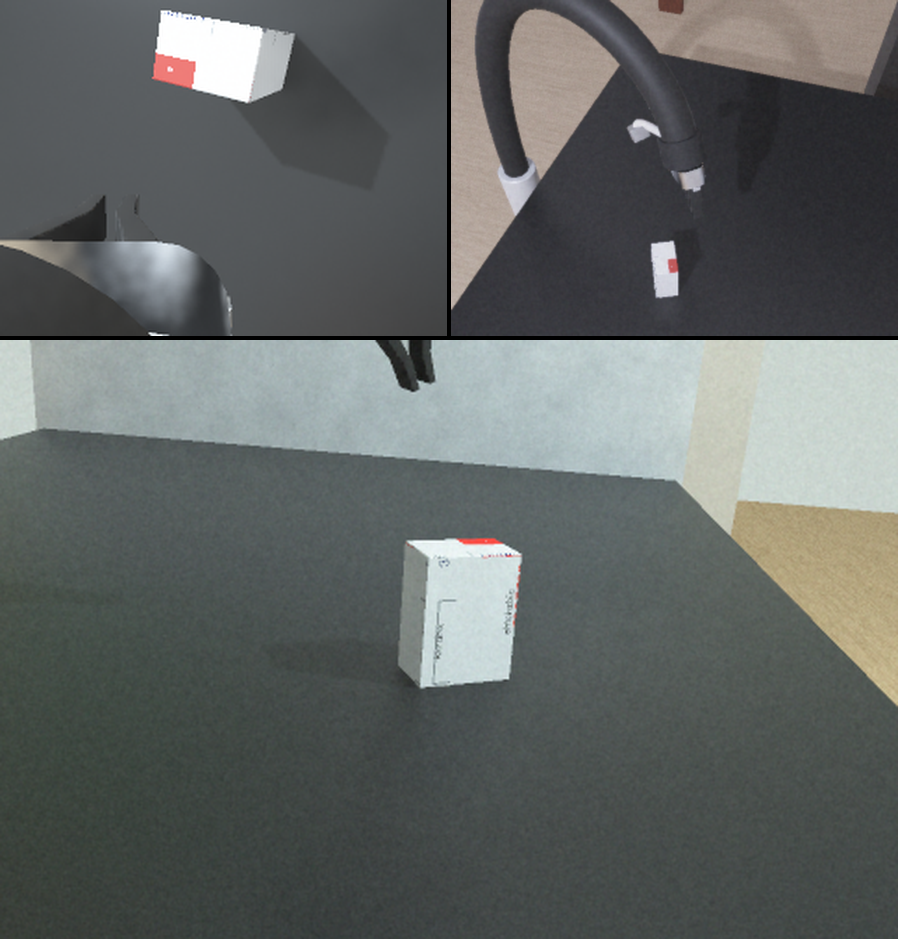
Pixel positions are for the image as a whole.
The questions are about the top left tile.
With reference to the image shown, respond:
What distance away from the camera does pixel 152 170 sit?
1.275 ft

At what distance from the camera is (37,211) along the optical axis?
1.524 feet

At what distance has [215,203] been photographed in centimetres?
37.3

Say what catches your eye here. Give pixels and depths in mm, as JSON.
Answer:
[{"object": "box", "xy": [220, 56], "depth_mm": 235}]

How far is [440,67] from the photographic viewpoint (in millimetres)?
279

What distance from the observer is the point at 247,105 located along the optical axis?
0.34 m

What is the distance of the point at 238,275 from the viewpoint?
1.266 feet
